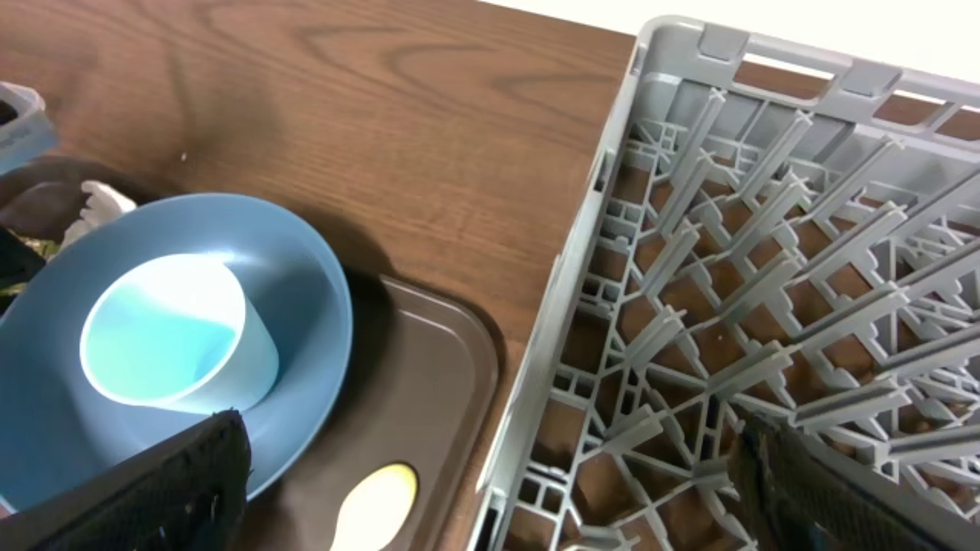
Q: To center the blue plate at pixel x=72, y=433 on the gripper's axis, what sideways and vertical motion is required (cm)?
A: Left 24.1 centimetres; down 13.3 centimetres.
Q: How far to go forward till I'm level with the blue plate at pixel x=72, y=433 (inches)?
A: Approximately 5.8 inches.
